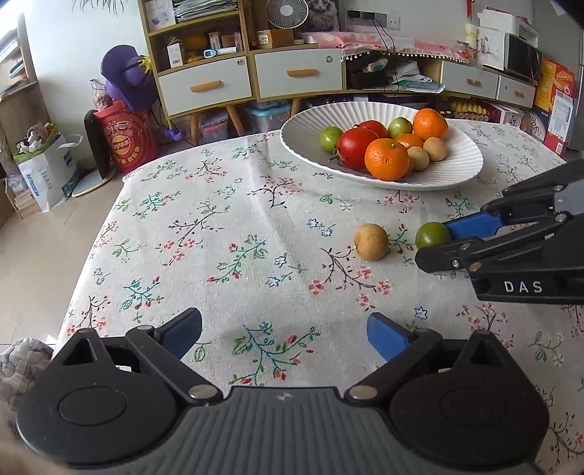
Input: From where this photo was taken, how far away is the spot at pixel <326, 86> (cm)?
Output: 98.0 centimetres
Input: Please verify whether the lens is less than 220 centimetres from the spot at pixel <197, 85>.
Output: yes
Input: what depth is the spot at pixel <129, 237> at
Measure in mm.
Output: 232 millimetres
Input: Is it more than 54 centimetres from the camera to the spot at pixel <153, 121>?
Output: yes
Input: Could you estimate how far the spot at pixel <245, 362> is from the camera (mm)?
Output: 142 millimetres
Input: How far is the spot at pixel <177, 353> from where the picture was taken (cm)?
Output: 10.8 centimetres
